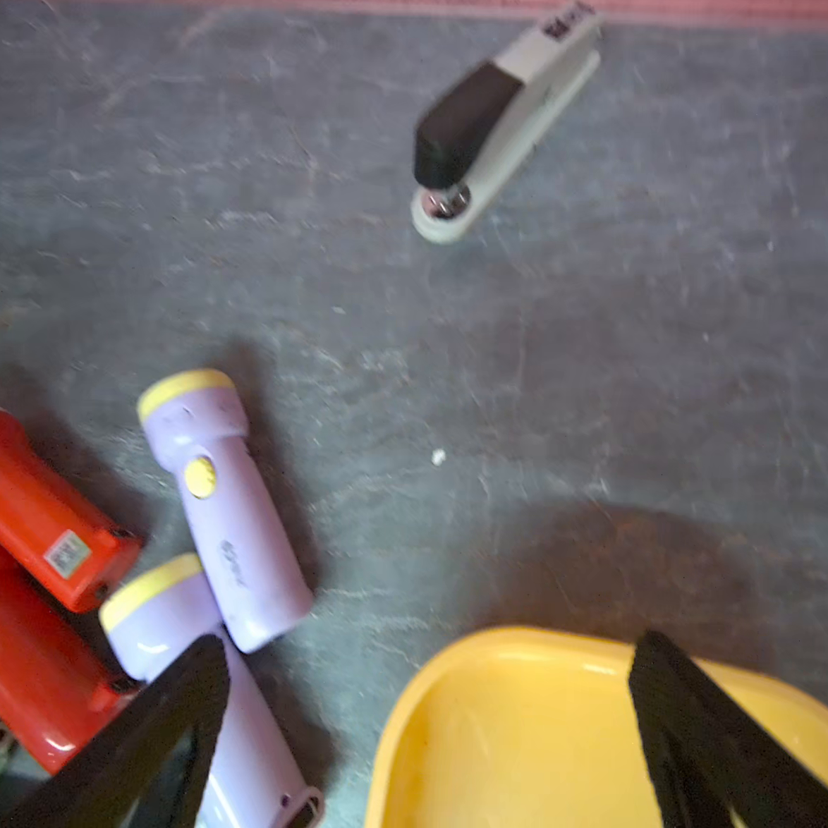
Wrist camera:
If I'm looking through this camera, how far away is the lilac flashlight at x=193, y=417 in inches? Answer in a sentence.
It's about 8.7 in away.
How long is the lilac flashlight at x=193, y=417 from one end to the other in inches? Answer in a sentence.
It measures roughly 4.7 in.
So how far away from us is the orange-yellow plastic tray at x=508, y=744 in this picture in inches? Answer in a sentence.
Its depth is about 8.0 in.
